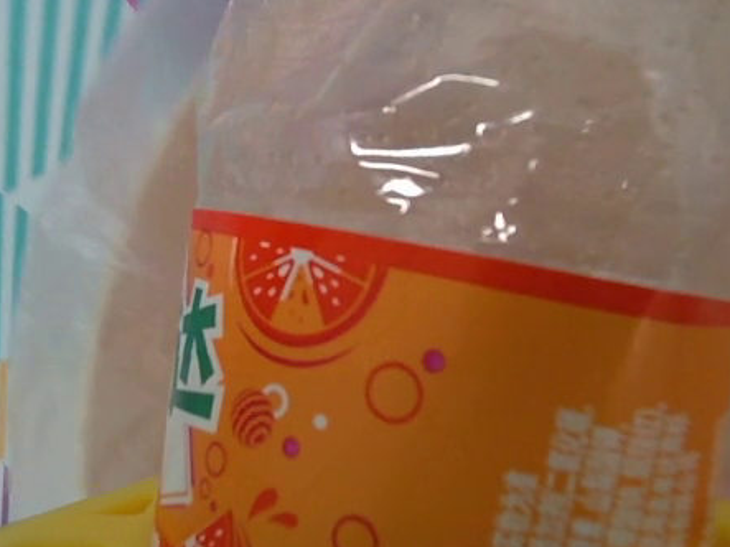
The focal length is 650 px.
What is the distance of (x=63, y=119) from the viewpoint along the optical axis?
22.2 cm

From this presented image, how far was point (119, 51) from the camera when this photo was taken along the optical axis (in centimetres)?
20.7

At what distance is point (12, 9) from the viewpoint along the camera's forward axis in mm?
187

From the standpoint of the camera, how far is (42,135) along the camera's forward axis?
22.5cm

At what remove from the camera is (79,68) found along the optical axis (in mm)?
208

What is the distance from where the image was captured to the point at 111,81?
21.4cm

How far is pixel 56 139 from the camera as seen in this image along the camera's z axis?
22.8cm

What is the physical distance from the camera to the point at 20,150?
0.747 feet

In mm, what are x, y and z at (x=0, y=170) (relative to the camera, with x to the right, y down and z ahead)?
(-133, -38, 233)
